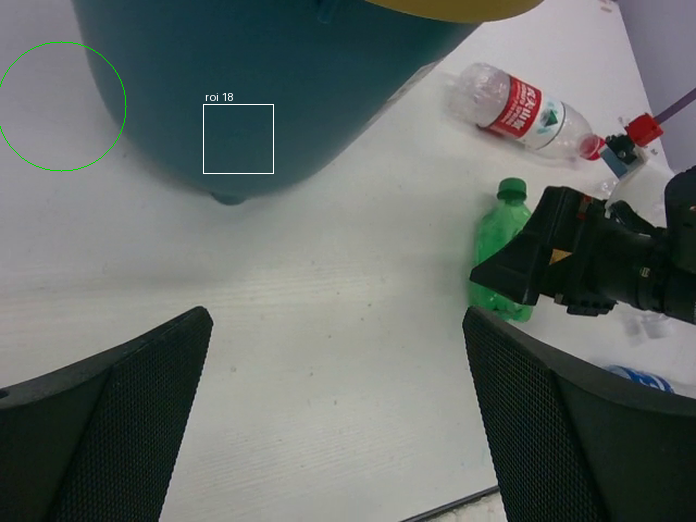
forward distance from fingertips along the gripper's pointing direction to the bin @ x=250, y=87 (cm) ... 11
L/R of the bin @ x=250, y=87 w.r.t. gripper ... left
